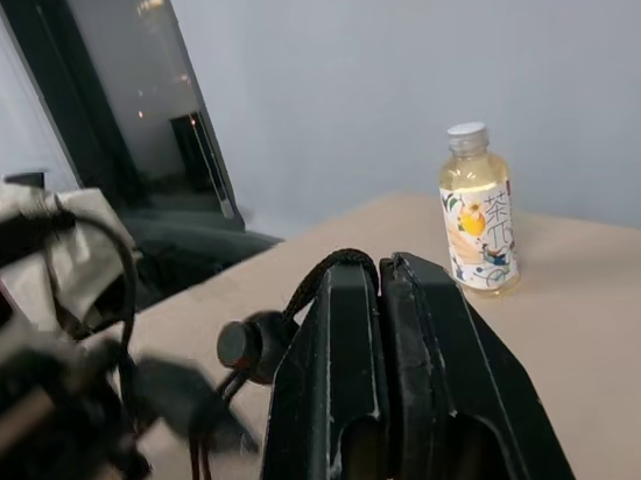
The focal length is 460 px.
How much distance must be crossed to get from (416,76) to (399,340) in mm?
857

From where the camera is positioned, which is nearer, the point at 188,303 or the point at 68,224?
the point at 68,224

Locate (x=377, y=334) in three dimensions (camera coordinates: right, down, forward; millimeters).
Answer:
(8, 14, 68)

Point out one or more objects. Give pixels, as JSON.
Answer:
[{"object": "cord", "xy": [317, 272]}]

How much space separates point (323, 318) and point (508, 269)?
0.42m

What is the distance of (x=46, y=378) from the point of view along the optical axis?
0.16 meters

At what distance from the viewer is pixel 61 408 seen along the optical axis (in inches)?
6.17

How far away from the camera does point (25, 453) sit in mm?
150

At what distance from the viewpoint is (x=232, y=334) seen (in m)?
0.16

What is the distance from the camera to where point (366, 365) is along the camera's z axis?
0.203 feet

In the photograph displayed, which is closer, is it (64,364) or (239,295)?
(64,364)

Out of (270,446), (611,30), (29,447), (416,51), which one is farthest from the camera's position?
(416,51)

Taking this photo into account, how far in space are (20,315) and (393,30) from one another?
829 millimetres

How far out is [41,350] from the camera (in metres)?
0.16

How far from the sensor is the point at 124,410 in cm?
17.2

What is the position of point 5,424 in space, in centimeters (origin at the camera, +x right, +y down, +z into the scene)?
(-10.0, 5.9, 14.9)

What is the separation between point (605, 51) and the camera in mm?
604

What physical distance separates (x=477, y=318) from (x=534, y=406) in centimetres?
1.5
